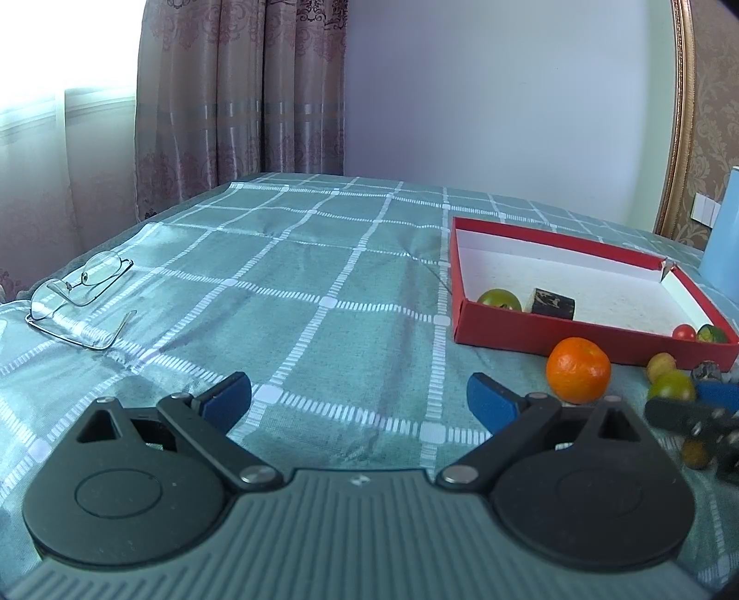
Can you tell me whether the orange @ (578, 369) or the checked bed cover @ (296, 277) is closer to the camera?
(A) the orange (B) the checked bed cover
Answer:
(A)
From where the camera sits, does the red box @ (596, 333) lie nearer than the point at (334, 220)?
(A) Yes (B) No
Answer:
(A)
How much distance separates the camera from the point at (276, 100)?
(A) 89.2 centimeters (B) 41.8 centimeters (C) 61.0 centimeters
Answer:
(A)
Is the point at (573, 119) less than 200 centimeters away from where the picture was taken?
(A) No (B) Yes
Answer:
(B)
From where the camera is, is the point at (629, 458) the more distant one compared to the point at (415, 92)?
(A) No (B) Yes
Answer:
(A)
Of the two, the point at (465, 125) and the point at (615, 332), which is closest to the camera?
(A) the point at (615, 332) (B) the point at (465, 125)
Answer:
(A)
